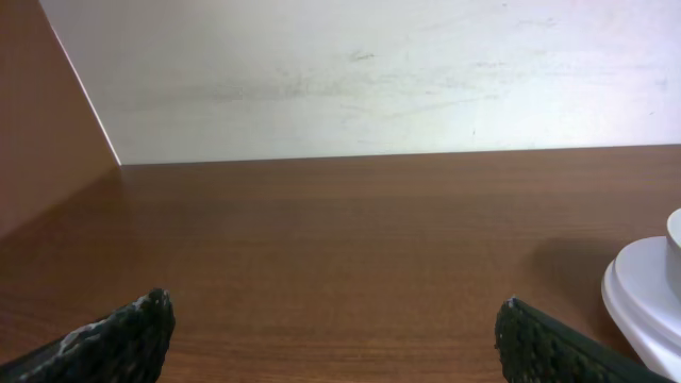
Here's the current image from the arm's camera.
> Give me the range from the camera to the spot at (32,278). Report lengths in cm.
40.7 centimetres
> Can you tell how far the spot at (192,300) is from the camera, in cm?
35.1 centimetres
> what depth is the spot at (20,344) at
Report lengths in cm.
32.3 centimetres
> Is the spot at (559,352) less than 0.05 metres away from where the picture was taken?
no
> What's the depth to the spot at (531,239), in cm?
38.0 centimetres
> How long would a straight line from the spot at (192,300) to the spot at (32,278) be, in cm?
22.3 centimetres
